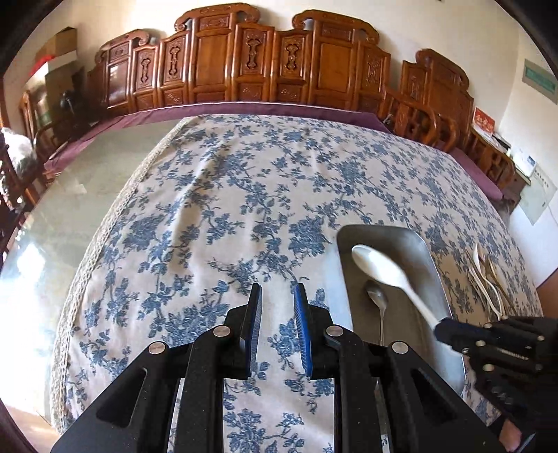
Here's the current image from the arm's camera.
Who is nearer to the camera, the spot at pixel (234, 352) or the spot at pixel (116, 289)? The spot at pixel (234, 352)
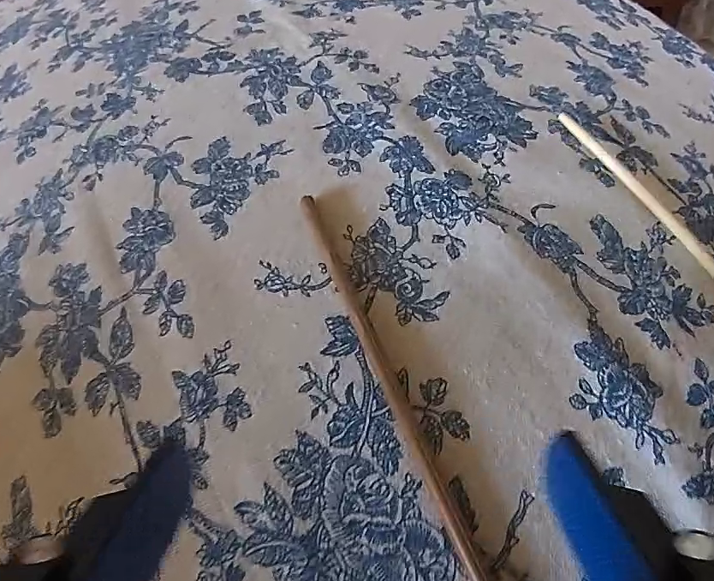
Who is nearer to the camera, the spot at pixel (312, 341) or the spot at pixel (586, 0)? The spot at pixel (312, 341)
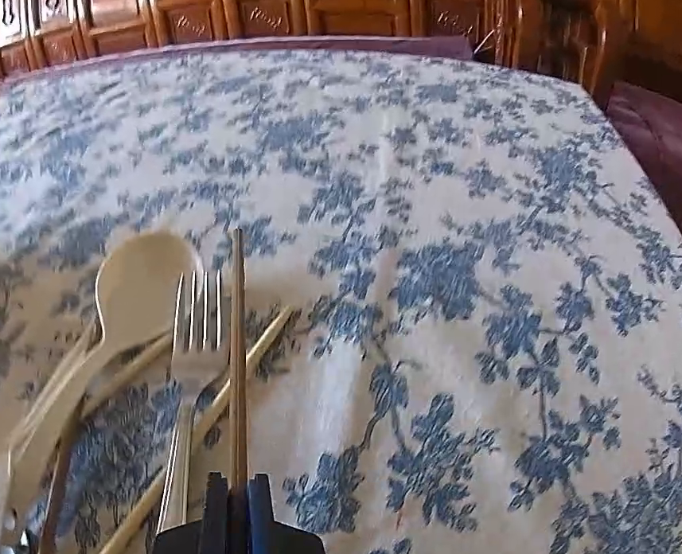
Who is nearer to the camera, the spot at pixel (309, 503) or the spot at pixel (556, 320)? The spot at pixel (309, 503)
